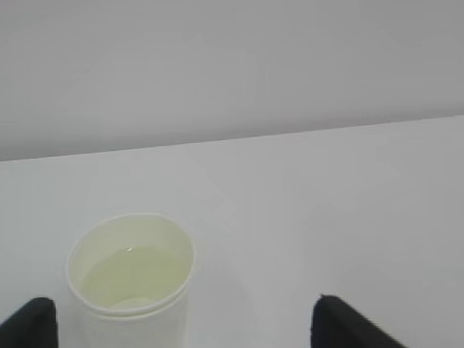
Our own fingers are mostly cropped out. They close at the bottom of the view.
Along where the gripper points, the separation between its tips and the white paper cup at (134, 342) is 0.093 m.
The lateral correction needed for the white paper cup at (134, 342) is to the left.
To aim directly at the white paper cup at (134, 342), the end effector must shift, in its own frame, down.
